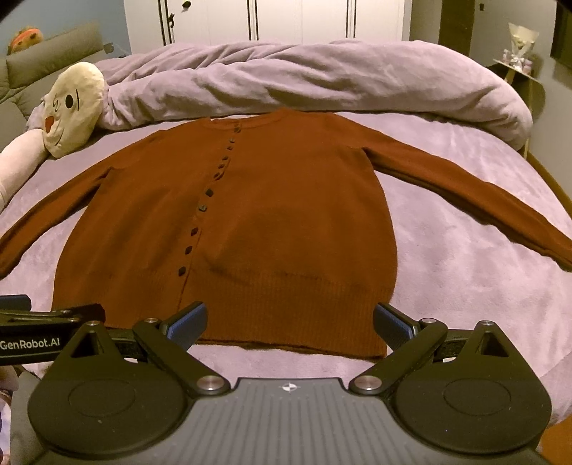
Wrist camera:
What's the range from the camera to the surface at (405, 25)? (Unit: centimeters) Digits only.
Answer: 152.7
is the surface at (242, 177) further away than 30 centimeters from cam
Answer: Yes
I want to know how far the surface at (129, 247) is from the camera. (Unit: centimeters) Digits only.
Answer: 29.2
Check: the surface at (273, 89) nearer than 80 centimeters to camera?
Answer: Yes
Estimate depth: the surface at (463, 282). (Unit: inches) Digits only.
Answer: 9.5
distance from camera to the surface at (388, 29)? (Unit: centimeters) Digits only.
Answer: 158.7
